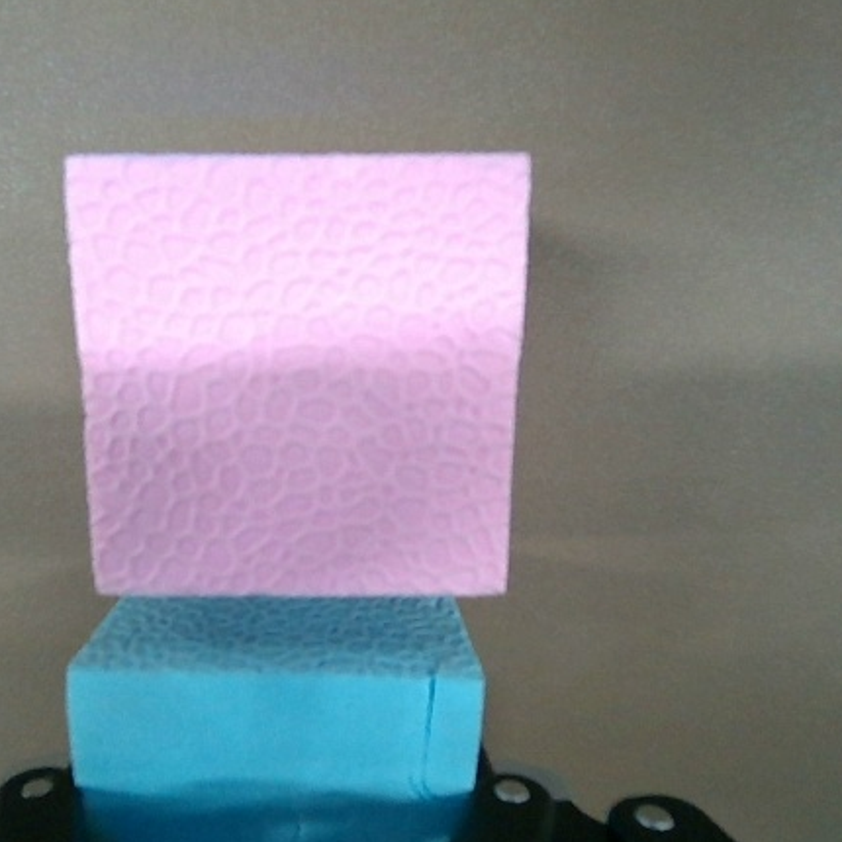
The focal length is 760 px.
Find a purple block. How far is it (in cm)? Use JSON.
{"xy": [300, 324], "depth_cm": 9.7}
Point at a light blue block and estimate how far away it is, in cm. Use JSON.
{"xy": [247, 700], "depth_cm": 10.5}
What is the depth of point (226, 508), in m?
0.103
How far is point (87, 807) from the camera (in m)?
0.108
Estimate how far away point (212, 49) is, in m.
0.146
